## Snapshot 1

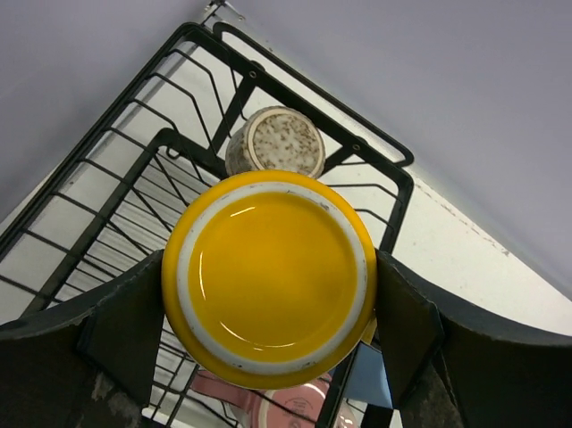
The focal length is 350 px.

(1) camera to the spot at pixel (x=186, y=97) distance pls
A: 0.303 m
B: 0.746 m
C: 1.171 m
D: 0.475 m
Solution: D: 0.475 m
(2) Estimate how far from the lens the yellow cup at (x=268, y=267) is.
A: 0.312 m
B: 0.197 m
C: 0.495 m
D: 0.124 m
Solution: D: 0.124 m
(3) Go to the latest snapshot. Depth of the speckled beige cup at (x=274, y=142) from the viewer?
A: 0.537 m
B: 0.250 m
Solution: B: 0.250 m
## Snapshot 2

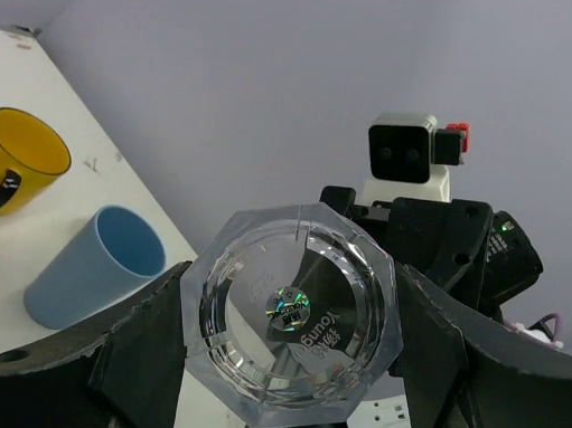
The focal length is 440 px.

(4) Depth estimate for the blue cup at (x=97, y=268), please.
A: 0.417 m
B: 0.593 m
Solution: A: 0.417 m
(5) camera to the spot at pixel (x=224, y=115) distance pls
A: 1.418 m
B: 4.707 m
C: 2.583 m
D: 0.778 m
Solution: D: 0.778 m
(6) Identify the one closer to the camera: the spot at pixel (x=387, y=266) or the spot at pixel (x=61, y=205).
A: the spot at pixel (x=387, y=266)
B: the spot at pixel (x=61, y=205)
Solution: A: the spot at pixel (x=387, y=266)
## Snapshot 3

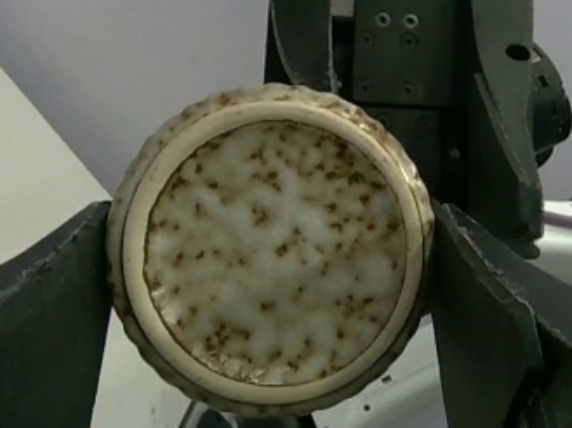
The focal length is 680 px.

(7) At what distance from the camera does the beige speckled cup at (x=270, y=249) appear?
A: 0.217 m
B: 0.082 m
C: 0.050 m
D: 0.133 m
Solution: D: 0.133 m
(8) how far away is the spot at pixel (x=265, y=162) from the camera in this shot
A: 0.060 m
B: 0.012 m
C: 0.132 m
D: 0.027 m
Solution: C: 0.132 m
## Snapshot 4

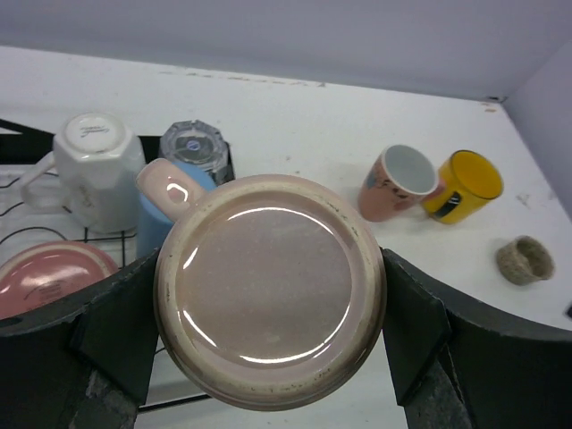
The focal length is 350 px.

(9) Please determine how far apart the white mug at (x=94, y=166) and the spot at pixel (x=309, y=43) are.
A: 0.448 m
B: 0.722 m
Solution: A: 0.448 m
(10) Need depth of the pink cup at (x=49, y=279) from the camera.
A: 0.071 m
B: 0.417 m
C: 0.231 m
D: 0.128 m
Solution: C: 0.231 m
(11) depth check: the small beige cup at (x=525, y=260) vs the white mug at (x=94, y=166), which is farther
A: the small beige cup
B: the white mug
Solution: A: the small beige cup
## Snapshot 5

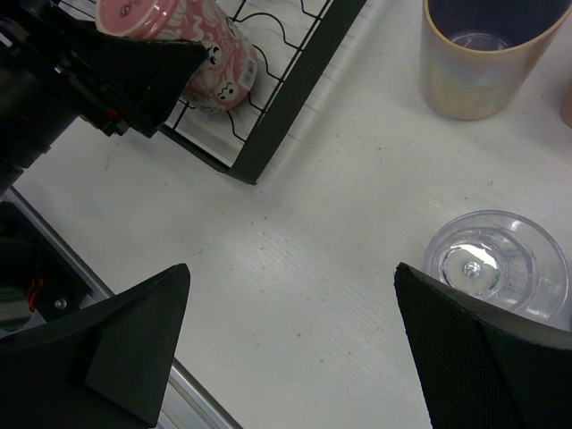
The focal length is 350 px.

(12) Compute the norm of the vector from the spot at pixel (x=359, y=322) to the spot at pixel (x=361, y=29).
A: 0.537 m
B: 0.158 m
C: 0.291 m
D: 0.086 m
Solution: C: 0.291 m
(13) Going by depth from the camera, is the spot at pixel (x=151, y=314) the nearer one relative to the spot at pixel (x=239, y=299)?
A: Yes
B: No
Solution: A: Yes
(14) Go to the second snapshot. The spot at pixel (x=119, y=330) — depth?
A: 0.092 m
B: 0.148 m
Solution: A: 0.092 m
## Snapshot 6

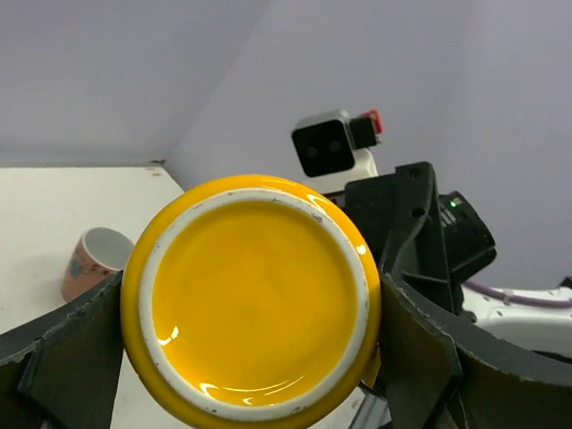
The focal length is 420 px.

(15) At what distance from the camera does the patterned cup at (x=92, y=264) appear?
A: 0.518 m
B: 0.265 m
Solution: A: 0.518 m
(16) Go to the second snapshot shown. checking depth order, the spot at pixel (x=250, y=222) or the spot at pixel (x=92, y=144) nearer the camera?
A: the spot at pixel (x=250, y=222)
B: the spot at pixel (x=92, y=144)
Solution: A: the spot at pixel (x=250, y=222)
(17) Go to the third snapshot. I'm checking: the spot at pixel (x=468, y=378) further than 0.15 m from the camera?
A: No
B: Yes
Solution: A: No
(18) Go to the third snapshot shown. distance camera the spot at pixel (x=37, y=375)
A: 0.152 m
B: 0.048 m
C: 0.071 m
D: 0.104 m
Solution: D: 0.104 m
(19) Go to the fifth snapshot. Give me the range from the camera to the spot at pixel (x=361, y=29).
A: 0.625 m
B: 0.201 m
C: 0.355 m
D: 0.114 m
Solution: C: 0.355 m
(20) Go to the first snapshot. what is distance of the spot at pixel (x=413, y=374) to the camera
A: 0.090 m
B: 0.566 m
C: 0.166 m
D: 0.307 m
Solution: A: 0.090 m
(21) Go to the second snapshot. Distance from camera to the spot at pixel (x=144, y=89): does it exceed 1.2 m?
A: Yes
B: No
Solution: B: No
